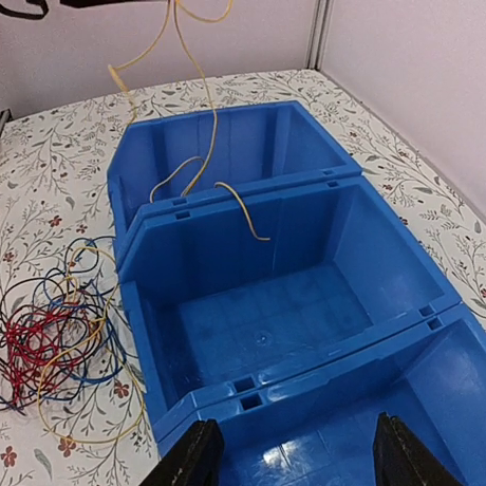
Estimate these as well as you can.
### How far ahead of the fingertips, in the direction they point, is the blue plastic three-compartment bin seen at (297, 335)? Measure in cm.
Around 20.9 cm forward.

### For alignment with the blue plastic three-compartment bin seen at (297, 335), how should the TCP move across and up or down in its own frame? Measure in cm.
Move 0.6 cm right and 12.9 cm down.

